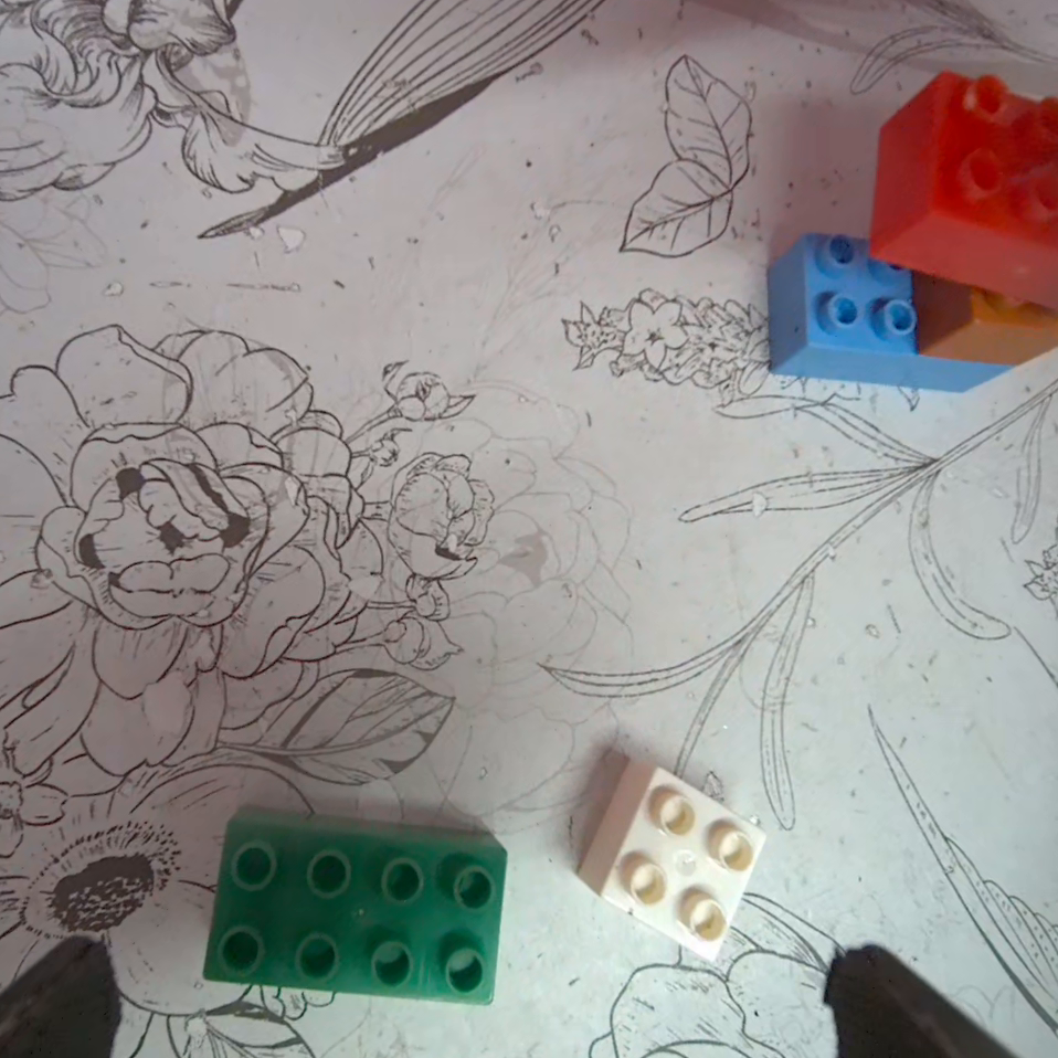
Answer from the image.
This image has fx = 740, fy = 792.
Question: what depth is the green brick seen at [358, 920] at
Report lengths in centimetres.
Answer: Approx. 16.5 centimetres.

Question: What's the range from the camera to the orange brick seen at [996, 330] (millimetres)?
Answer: Approx. 192 millimetres.

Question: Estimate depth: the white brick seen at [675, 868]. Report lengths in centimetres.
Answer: Approx. 17.7 centimetres.

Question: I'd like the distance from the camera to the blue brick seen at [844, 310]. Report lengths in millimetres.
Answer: Approx. 202 millimetres.

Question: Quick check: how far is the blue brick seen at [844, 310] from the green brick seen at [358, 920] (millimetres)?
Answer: Approx. 191 millimetres.

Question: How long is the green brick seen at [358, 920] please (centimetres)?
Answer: Approx. 6.3 centimetres.

